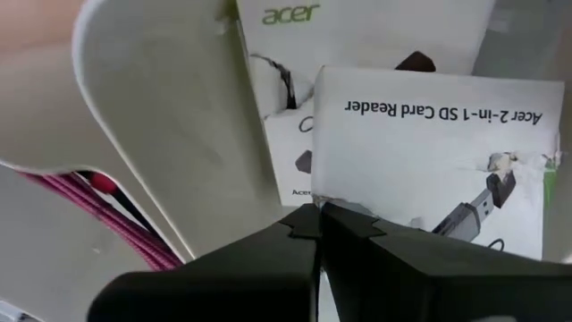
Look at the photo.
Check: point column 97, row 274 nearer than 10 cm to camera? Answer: no
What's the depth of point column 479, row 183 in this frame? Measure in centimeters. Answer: about 10.8 cm
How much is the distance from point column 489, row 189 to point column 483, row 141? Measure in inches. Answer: about 0.7 in
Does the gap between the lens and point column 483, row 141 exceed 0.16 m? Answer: no
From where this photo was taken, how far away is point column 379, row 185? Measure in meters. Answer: about 0.105 m
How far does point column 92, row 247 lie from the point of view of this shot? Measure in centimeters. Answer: about 23.9 cm
